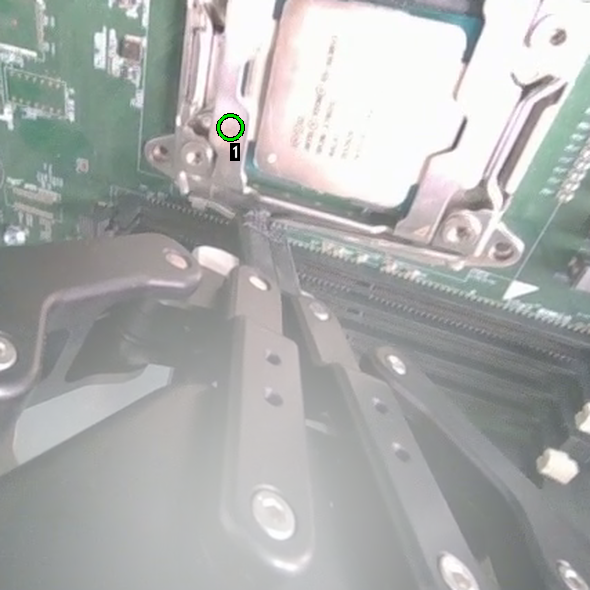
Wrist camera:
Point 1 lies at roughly 13.6 cm from the camera.
